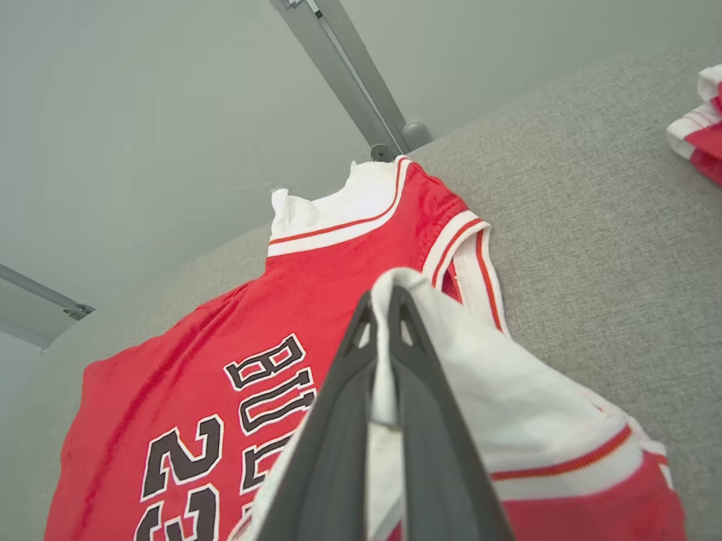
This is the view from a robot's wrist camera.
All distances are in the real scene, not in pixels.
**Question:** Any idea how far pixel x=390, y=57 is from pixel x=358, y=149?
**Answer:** Roughly 16.1 centimetres

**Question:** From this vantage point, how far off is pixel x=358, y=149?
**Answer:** Roughly 65.1 centimetres

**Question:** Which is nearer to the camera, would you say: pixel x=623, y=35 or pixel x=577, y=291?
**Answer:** Pixel x=577, y=291

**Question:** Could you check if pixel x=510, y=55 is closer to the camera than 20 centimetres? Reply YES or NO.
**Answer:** NO

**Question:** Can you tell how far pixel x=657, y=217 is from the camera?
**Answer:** Roughly 18.0 centimetres

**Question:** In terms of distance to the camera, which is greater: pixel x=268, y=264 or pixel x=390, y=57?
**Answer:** Pixel x=390, y=57

